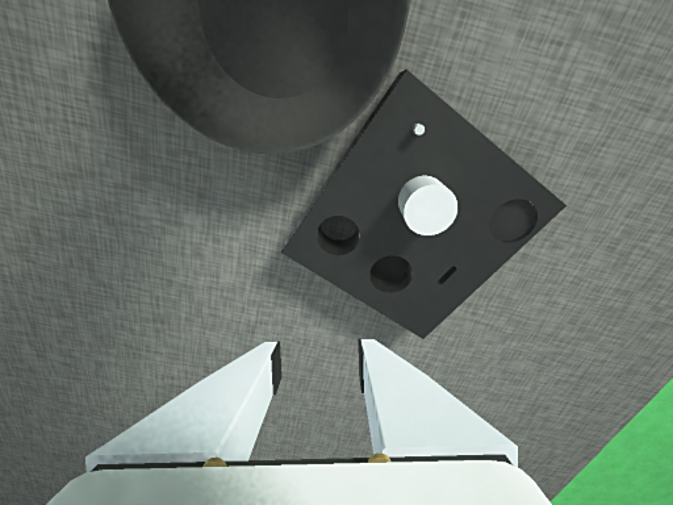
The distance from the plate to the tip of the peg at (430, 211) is 3.1 cm.
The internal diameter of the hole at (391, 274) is 4.1 cm.
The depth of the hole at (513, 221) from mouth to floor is 0.5 cm.
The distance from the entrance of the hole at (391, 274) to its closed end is 2.3 cm.
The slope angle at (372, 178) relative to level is 0 degrees.
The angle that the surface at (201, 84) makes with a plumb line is 50 degrees.
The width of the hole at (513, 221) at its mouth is 4.1 cm.
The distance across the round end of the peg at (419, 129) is 0.7 cm.
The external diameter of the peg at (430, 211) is 4.0 cm.
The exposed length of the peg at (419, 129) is 1.0 cm.
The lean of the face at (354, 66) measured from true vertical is 54 degrees.
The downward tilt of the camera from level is 64 degrees.
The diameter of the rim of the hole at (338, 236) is 4.0 cm.
